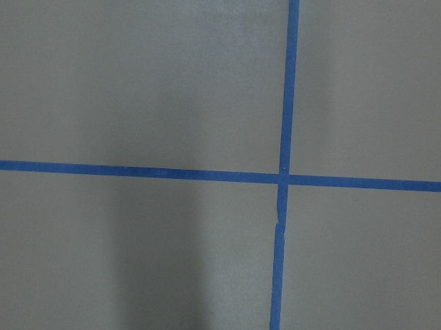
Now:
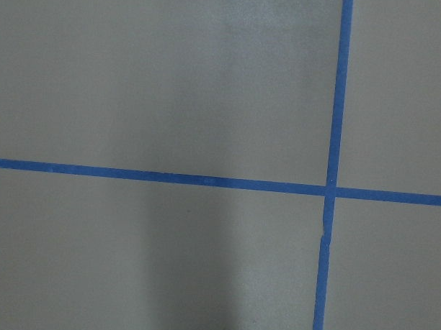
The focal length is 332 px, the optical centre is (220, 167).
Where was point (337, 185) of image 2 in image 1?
[290, 173]
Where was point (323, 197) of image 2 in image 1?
[276, 185]
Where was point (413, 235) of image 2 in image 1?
[365, 220]
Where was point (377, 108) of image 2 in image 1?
[327, 94]
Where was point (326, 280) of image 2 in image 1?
[282, 268]
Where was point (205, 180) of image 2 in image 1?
[158, 172]
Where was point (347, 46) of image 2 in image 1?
[295, 33]
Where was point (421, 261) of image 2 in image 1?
[374, 245]
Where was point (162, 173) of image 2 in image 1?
[113, 166]
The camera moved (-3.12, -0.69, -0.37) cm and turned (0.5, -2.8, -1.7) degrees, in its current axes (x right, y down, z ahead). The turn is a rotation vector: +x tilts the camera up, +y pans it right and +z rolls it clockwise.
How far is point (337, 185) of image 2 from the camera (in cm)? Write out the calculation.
Match in image 1: (290, 173)
Lens distortion: small
Without the rotation = (290, 173) rotated by (-0.5, 2.8, 1.7) degrees = (307, 178)
Parallax in x = 307 − 337 = -30 px
Pixels from centre = 307 − 220 = 87 px
Depth = (focal length × move right − pixels from centre × move ahead) ÷ parallax = (332 × (-3.12) − 87 × (-0.37)) ÷ (-30) = (-1035.84 − (-32.19)) ÷ (-30) = -1003.65 ÷ (-30) = 33.5 cm
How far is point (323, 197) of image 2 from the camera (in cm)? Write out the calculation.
Match in image 1: (276, 185)
Lens distortion: small
Without the rotation = (276, 185) rotated by (-0.5, 2.8, 1.7) degrees = (292, 190)
Parallax in x = 292 − 323 = -31 px
Pixels from centre = 292 − 220 = 72 px
Depth = (focal length × move right − pixels from centre × move ahead) ÷ parallax = (332 × (-3.12) − 72 × (-0.37)) ÷ (-31) = (-1035.84 − (-26.64)) ÷ (-31) = -1009.2 ÷ (-31) = 32.6 cm
